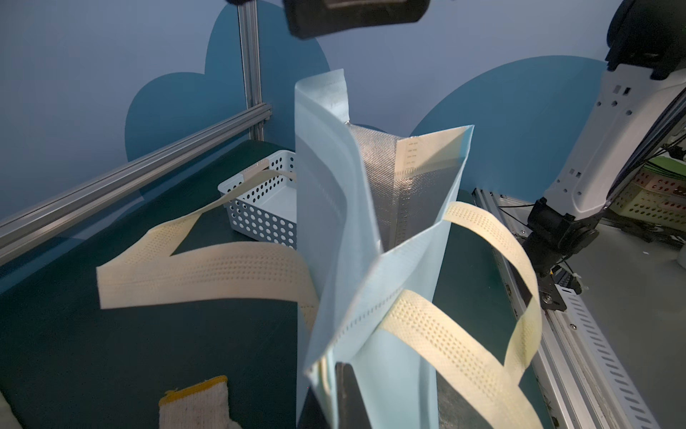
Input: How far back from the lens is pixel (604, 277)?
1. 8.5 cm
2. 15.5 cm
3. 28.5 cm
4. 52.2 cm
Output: 4. 52.2 cm
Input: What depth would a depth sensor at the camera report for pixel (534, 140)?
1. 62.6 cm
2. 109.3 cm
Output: 1. 62.6 cm
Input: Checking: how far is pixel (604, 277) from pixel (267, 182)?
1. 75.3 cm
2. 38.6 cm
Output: 1. 75.3 cm
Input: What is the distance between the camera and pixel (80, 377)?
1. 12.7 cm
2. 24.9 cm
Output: 2. 24.9 cm
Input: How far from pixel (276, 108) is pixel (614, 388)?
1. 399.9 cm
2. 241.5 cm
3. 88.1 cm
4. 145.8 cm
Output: 3. 88.1 cm
